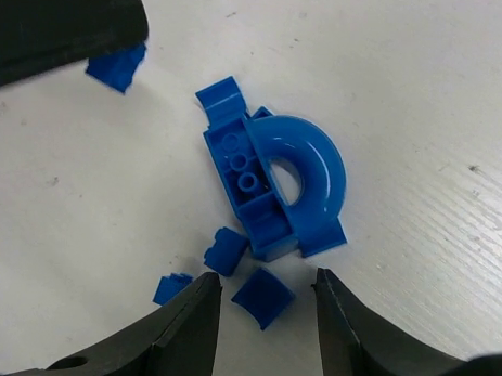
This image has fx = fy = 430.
Would you say the small blue brick near (170,284) is left or right of the gripper? Tell me briefly.
The answer is left.
Sideways distance, fingertips to the blue plastic arch brick near (243,143)? Tell me briefly.
Looks like 0.008 m left.
Which way, and how far, should the hand shift sideways to be centered on the tiny blue brick near (265,297)? Tell me briefly.
0.001 m left.
How much does the wrist need to advance for the fingertips to be even with the blue plastic arch brick near (243,143)? Tell me briefly.
Looks like 0.035 m.
